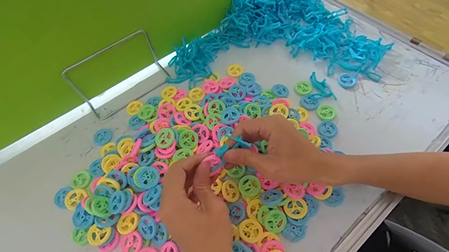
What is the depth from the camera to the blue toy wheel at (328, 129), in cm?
39.1
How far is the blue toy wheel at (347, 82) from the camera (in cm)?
43.5
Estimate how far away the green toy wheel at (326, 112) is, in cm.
40.2
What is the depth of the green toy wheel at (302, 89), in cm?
43.2
